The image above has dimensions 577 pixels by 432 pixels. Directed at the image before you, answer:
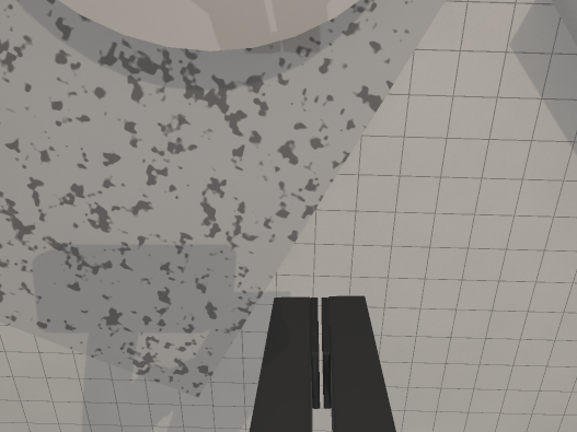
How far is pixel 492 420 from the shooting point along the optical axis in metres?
0.209

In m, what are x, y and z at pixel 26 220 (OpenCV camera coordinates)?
(-0.084, 0.001, 0.173)

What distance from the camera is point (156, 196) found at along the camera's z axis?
167 mm

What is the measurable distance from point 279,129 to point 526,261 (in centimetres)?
9.4

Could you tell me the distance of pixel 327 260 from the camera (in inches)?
6.95

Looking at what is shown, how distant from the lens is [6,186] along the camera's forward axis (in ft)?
0.551

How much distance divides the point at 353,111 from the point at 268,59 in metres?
0.028

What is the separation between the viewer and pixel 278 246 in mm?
174

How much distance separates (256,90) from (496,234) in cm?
9.0

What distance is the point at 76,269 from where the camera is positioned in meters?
0.182

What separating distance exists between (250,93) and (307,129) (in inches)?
0.76

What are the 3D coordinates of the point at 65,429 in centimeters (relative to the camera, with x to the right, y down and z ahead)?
(-9.1, 8.7, 22.1)

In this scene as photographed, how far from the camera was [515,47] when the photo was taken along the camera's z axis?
14.1 cm

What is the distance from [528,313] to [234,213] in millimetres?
109

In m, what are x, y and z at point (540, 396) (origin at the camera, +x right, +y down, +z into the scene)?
(0.098, 0.070, 0.202)

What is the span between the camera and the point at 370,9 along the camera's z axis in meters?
0.138

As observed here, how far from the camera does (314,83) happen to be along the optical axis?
0.148 m
